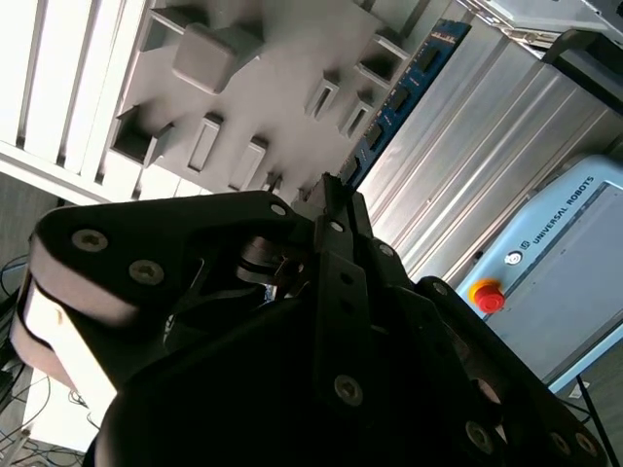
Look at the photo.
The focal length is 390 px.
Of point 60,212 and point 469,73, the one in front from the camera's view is point 60,212.
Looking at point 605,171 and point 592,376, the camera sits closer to point 605,171.
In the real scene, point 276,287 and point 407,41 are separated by 0.291 m, point to point.
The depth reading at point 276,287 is 0.115 m.
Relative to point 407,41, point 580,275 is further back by 0.093 m.
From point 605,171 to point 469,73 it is 0.153 m.
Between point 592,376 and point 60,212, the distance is 2.283 m.
